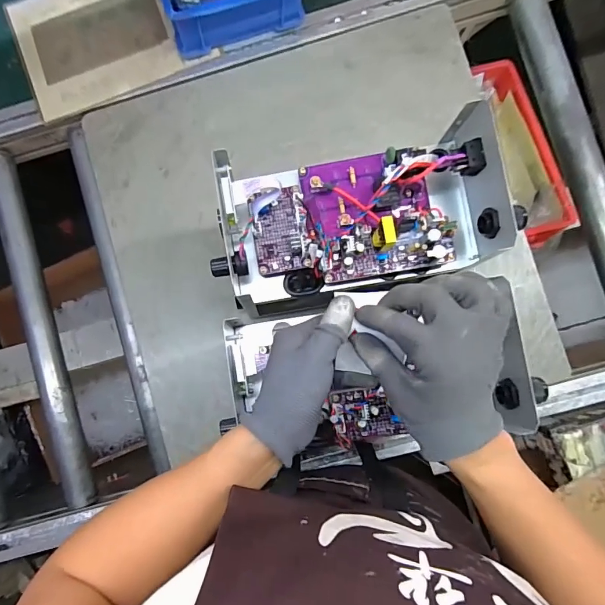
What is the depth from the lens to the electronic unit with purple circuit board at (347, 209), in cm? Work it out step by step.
Edges: (210, 262), (515, 207)
Real size parallel to the image plane ~ 34.0 cm
Size in the image = sqrt((515 - 210)**2 + (262 - 207)**2) = 310 px
Focal length ~ 410 px
Depth = focal length * real size / size in the image = 410 * 34.0 / 310 = 45.0 cm
